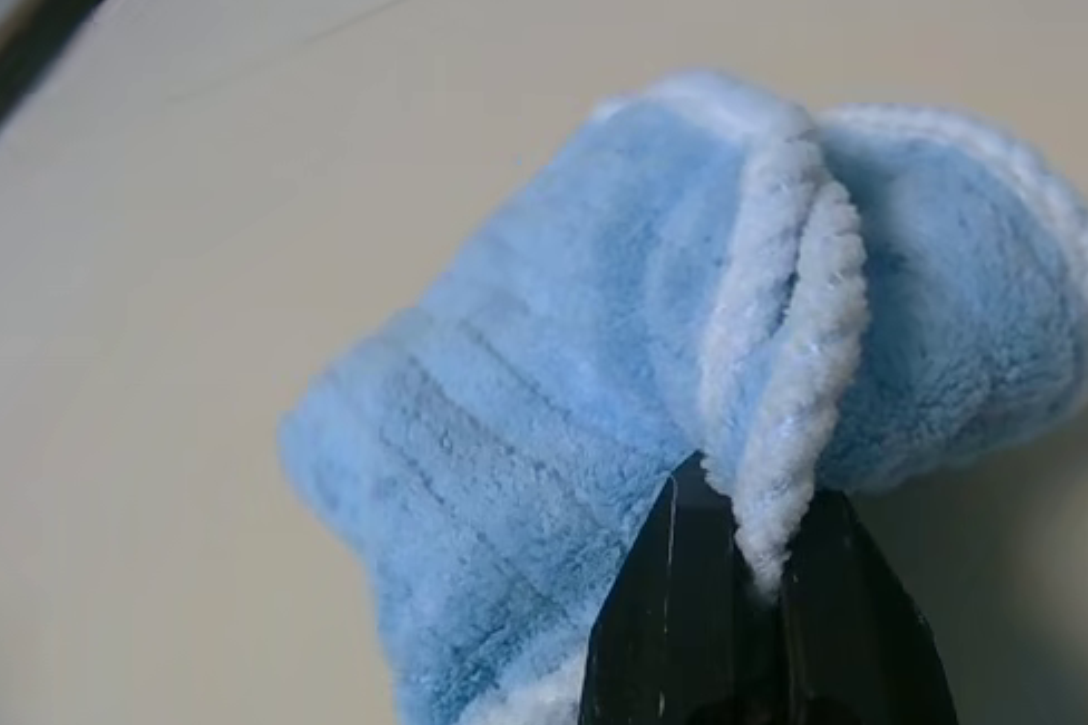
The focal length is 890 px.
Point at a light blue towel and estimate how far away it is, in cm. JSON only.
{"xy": [859, 297], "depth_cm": 10.4}
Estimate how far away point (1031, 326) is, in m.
0.115
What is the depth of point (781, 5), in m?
0.262
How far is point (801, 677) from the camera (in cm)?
8.1
